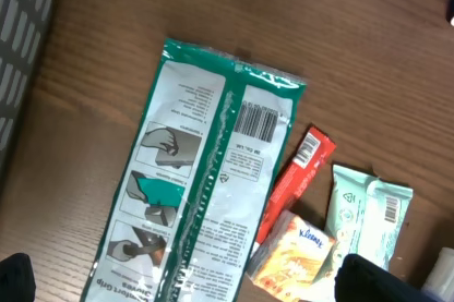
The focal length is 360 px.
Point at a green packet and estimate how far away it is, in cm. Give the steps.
Location: (160, 292)
Edges: (118, 188), (255, 232)
Size in pixels = sqrt((255 - 118)**2 + (232 - 188)**2) = 144 px
True size ~ 13.1 cm
Distance from the camera = focal length * true size / size in pixels = 360 * 13.1 / 144 = 32.8 cm
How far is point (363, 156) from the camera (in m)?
0.36
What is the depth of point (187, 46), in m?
0.33
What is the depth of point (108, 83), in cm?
33.6
